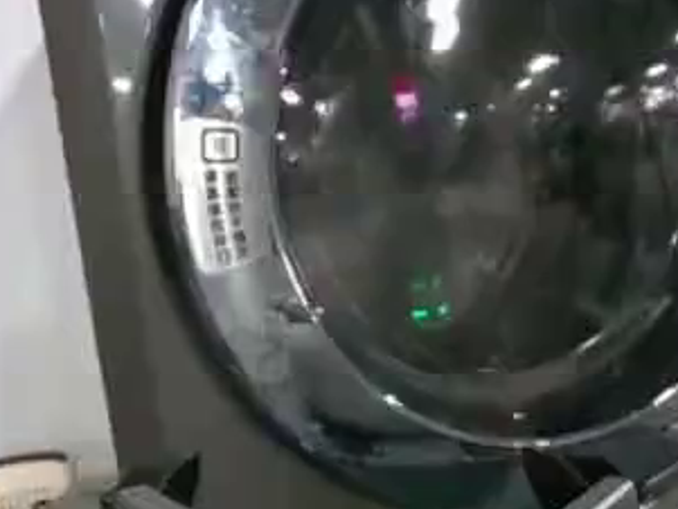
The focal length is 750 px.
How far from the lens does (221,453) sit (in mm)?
571

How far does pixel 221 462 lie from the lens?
1.874 feet

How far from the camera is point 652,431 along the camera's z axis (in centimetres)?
58.4

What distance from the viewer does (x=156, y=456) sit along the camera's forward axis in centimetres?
56.5

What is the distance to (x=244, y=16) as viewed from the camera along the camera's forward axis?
20.24 inches

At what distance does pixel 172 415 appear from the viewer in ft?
1.860

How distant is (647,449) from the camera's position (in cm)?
58.4
